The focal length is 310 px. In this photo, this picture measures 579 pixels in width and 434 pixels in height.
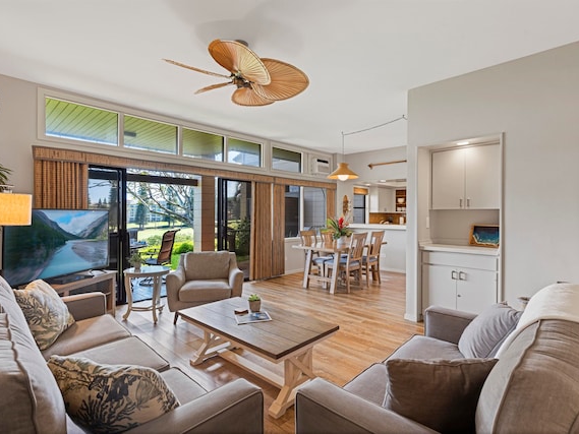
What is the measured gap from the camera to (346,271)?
513cm

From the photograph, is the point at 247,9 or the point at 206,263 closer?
the point at 247,9

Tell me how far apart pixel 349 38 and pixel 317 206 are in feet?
16.4

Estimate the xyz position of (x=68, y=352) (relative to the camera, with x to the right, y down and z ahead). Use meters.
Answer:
(-1.31, 0.80, 1.82)

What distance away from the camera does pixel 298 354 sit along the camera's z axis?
6.72ft

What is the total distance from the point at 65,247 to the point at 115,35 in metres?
2.22

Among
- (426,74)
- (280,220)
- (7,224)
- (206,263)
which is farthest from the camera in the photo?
(280,220)

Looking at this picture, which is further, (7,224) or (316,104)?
(316,104)

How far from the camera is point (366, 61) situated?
3048 mm

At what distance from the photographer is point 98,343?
6.40ft

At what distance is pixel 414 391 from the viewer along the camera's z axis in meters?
1.05

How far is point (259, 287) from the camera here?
5490mm

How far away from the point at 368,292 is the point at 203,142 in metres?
3.73

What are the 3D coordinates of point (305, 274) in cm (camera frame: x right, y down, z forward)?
(29, 104, 553)

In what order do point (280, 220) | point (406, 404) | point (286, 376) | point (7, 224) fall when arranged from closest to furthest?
1. point (406, 404)
2. point (286, 376)
3. point (7, 224)
4. point (280, 220)

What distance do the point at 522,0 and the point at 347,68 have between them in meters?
1.46

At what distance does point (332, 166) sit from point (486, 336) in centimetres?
639

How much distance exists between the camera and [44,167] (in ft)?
11.6

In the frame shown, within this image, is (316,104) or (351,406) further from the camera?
(316,104)

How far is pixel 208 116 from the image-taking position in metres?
4.70

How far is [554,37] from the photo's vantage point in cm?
264

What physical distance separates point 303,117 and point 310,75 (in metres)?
1.46

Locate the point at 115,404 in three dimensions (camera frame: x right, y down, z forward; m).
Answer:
(-0.56, 0.60, 0.99)
